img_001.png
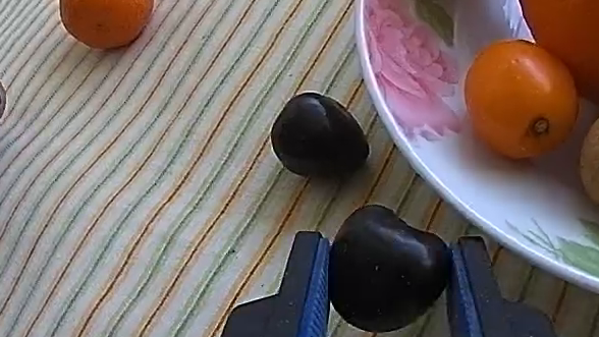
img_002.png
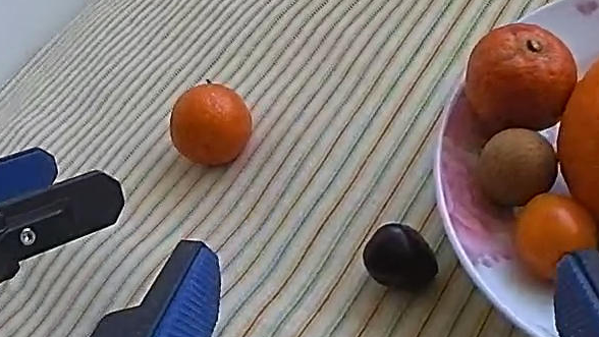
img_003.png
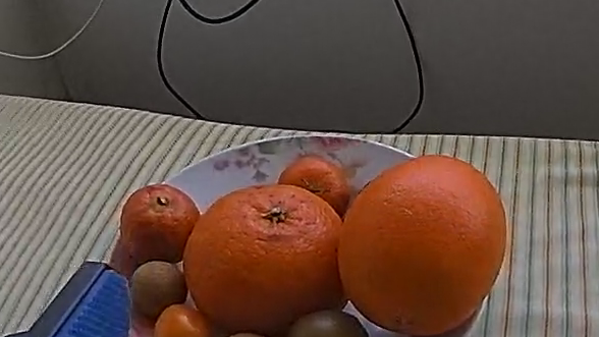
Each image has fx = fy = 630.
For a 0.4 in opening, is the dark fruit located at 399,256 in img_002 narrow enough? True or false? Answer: false
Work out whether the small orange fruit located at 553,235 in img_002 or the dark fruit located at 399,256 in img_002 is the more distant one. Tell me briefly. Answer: The dark fruit is the farther one.
